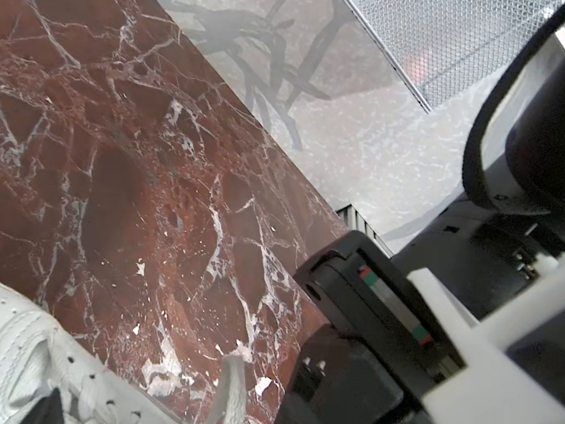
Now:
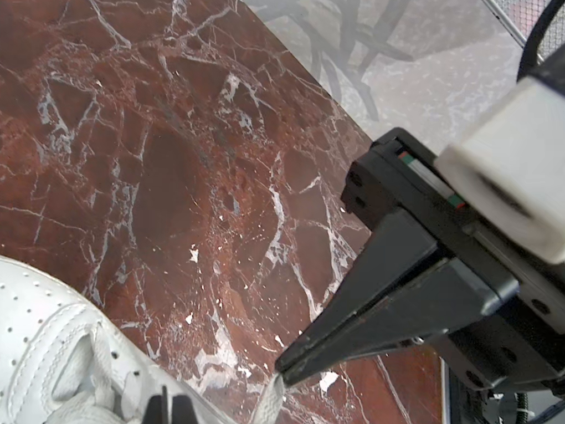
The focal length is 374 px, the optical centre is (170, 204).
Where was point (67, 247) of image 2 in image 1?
[16, 259]
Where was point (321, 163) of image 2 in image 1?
[254, 186]
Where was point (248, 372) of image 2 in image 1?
[191, 380]
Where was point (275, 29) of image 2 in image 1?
[214, 62]
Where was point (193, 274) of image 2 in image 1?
[139, 287]
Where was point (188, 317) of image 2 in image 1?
[135, 328]
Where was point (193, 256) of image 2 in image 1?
[140, 269]
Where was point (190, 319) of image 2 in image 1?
[137, 330]
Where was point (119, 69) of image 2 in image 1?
[69, 88]
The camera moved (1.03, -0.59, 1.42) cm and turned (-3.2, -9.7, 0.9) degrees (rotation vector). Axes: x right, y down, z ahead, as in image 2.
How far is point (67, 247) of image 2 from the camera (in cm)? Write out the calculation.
Match in image 1: (16, 259)
Lens distortion: small
Corrected for the turn = (16, 259) rotated by (3.2, 9.7, -0.9) degrees = (87, 237)
Parallax in x = 87 - 67 = 20 px
Pixels from centre = 87 - 170 = -83 px
Depth = (focal length * move right - pixels from centre * move ahead) / parallax = (374 * 1.03 - (-83) * 1.42) / 20 = (385.22 - (-117.86)) / 20 = 503.08 / 20 = 25.2 cm
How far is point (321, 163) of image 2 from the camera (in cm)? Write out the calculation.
Match in image 1: (254, 186)
Lens distortion: small
Corrected for the turn = (254, 186) rotated by (3.2, 9.7, -0.9) degrees = (324, 161)
Parallax in x = 324 - 321 = 3 px, too small to triangulate
Depth: about 47.8 cm
